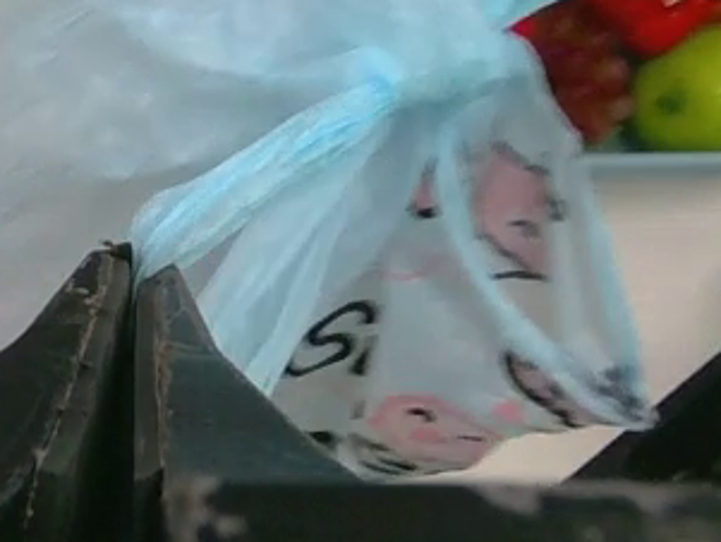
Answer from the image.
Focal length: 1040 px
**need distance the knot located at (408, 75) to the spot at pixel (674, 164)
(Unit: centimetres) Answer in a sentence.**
In the real scene, the knot located at (408, 75) and the spot at pixel (674, 164) are separated by 39.8 cm, point to point.

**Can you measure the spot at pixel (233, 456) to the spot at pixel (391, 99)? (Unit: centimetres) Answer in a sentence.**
Measured point to point, the spot at pixel (233, 456) and the spot at pixel (391, 99) are 11.3 cm apart.

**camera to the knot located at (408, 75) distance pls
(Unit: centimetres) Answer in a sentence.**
The camera is separated from the knot located at (408, 75) by 18.6 cm.

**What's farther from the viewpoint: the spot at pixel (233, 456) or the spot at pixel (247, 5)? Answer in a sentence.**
Depth comparison of the spot at pixel (233, 456) and the spot at pixel (247, 5): the farther is the spot at pixel (247, 5).

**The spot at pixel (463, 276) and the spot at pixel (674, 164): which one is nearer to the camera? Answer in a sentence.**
Between the spot at pixel (674, 164) and the spot at pixel (463, 276), the nearer to the camera turns out to be the spot at pixel (463, 276).

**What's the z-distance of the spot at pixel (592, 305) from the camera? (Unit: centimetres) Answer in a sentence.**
The camera sees the spot at pixel (592, 305) at a depth of 22.1 cm.

